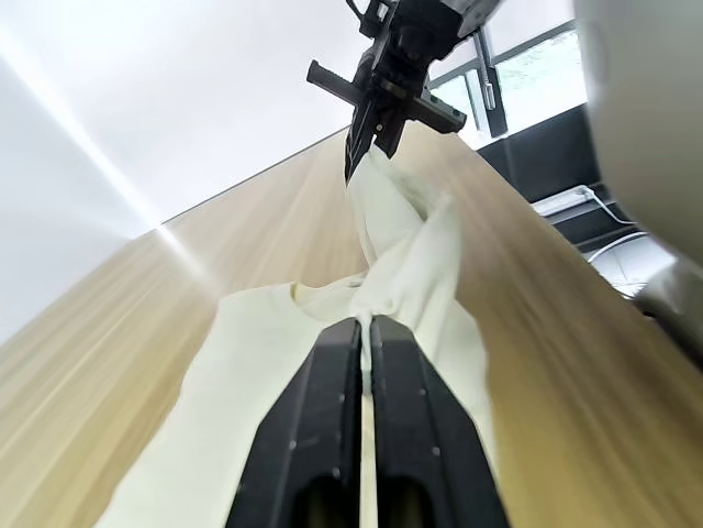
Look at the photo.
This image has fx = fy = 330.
The distance between the camera and point <230, 364> comes out to two hundred thirty-eight millimetres.
The distance between the camera and point <98, 380> comes out to three hundred forty-three millimetres.
From point <655, 481> to point <411, 69> it is two hundred seventy-eight millimetres.
The camera is separated from point <580, 339> by one hundred sixty-seven millimetres.
Going straight from point <98, 380> to point <526, 228> covers four hundred twenty-nine millimetres.
